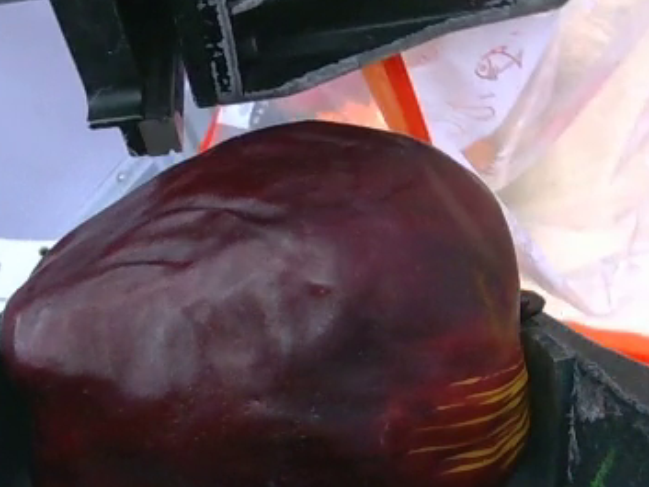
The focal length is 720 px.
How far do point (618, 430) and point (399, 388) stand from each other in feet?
0.088

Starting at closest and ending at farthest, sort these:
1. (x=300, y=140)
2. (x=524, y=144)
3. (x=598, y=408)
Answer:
1. (x=598, y=408)
2. (x=300, y=140)
3. (x=524, y=144)

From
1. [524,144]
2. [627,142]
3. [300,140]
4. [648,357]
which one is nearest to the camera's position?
[300,140]

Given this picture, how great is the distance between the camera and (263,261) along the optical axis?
0.099m

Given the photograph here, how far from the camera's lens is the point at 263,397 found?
9.5cm

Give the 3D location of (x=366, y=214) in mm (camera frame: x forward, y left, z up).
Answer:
(102, -6, 4)

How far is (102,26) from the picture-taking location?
117 mm

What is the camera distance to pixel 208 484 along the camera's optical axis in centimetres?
9.6

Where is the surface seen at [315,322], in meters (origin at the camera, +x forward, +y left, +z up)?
(0.096, 0.001, -0.010)

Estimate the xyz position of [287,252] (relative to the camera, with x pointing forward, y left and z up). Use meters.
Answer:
(0.099, 0.005, -0.001)

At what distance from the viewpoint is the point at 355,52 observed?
0.152m

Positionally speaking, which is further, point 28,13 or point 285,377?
point 28,13

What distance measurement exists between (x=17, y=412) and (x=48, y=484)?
1.3 cm

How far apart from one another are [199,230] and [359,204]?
0.023 meters

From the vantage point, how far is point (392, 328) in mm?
98

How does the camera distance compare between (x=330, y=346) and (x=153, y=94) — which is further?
(x=153, y=94)

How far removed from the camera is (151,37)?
0.128m

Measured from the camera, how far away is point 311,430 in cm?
9.5

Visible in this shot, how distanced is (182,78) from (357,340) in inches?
2.82

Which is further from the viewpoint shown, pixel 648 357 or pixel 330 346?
pixel 648 357

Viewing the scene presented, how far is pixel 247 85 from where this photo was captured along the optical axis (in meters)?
0.145

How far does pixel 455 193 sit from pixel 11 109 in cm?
56.5

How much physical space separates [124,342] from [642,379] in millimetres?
70
